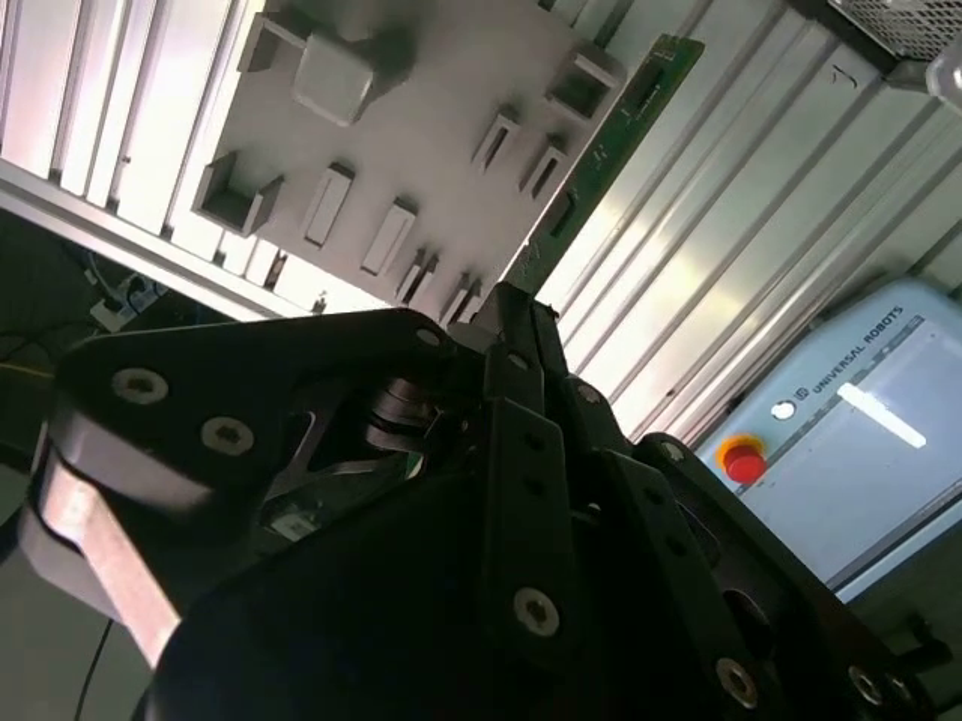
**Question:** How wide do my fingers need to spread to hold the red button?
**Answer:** 2.8 centimeters

